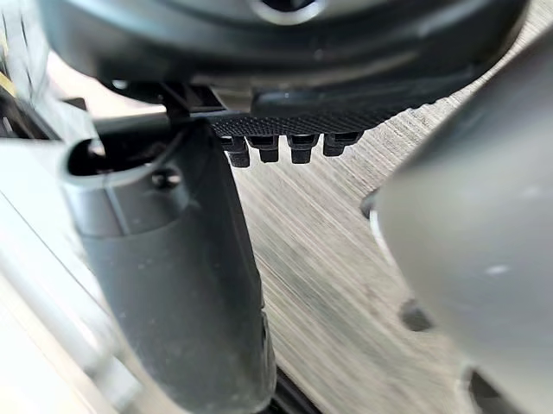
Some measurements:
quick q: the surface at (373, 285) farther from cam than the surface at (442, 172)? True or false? True.
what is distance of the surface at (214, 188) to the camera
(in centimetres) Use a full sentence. The distance from the camera to the surface at (214, 188) is 6.0 centimeters.
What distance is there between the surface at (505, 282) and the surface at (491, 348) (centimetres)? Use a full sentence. A string stretched from the surface at (505, 282) to the surface at (491, 348) would measure 2.5 centimeters.
